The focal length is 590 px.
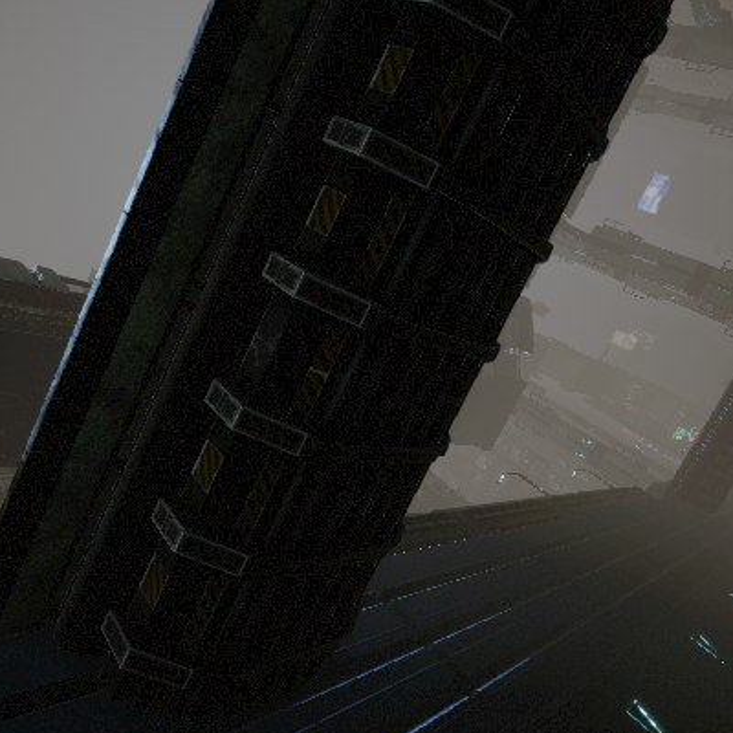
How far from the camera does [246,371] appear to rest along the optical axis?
5.56 m

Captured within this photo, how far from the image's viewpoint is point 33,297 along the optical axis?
55.2 ft

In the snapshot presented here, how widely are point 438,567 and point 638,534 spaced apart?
11.8m

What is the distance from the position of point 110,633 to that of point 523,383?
4128 cm

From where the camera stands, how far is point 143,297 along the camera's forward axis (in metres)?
5.75

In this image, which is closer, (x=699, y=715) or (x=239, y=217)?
(x=239, y=217)

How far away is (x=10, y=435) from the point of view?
17.5 m

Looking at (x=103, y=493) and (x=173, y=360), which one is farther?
(x=103, y=493)

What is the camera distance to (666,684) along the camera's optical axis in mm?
12258

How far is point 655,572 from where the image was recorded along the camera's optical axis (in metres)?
17.7

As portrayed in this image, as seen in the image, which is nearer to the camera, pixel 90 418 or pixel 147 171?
pixel 147 171

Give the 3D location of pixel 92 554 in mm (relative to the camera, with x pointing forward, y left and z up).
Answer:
(6351, 2839, -1921)

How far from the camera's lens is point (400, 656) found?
29.8ft

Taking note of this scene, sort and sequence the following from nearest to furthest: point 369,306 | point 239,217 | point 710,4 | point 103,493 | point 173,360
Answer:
1. point 369,306
2. point 239,217
3. point 173,360
4. point 103,493
5. point 710,4

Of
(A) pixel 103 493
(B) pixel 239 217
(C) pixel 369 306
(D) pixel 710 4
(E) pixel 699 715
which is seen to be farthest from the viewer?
(D) pixel 710 4

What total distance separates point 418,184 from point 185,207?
7.49ft

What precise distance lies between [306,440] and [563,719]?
7.47 m

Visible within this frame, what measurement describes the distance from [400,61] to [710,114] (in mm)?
56880

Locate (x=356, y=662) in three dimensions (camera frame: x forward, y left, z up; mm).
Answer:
(8491, 127, -4056)

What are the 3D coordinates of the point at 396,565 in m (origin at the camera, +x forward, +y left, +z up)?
(11.27, -0.58, -3.66)

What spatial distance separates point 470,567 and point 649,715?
3.91 metres

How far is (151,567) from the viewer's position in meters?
6.10

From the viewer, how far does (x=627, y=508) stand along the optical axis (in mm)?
23029
